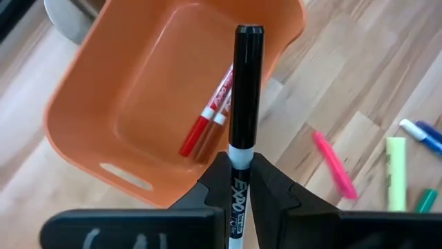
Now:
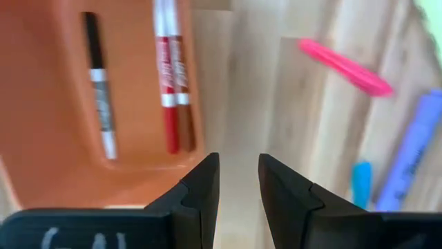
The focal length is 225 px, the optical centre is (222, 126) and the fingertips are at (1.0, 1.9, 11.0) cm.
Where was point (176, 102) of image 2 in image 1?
[212, 118]
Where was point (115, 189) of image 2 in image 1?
[110, 153]
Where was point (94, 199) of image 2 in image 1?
[92, 151]
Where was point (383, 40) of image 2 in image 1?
[362, 161]
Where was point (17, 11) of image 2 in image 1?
out of view
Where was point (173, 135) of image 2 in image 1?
[191, 141]
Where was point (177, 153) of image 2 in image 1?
[185, 155]
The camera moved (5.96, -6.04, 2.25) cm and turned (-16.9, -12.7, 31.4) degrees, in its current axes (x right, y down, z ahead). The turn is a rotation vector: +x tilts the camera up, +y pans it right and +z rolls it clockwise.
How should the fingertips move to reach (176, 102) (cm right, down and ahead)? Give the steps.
In image 1: (212, 118)
Lens distortion: small
Corrected for the turn = (212, 118) rotated by (16.9, 12.7, -31.4) degrees = (239, 45)
Shift in x = 239 - 176 = 63 px
Pixels from centre = 239 - 222 = 17 px
Depth = (focal length * move right - pixels from centre * move ahead) / shift = (225 * 5.96 - 17 * 2.25) / 63 = (1341 - 38.25) / 63 = 1302.75 / 63 = 20.7 cm
Right of the camera = (x - centre x) * depth / focal length = (176 - 222) * 20.7 / 225 = -4.2 cm
Down from the camera = (y - centre y) * depth / focal length = (102 - 126) * 20.7 / 225 = -2.2 cm
Offset = (right, down, depth) - fingertips = (-4.2, -2.2, 20.7) - (1.0, 1.9, 11.0) = (-5.2, -4.1, 9.7) cm
If I closed now, would that point be between the fingertips? no
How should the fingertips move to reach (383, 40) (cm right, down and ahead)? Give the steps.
In image 1: (362, 161)
Lens distortion: small
Corrected for the turn = (362, 161) rotated by (16.9, 12.7, -31.4) degrees = (429, -17)
Shift in y = -17 - 40 = -57 px
Pixels from centre = -17 - 126 = -143 px
Depth = (focal length * move down - pixels from centre * move ahead) / shift = (225 * (-6.04) - (-143) * 2.25) / (-57) = (-1359 - (-321.75)) / (-57) = -1037.25 / (-57) = 18.2 cm
Right of the camera: about 13.2 cm
Down from the camera: about -7.1 cm
Offset = (right, down, depth) - fingertips = (13.2, -7.1, 18.2) - (1.0, 1.9, 11.0) = (12.2, -9.0, 7.2) cm
If I closed now, would that point be between the fingertips? no
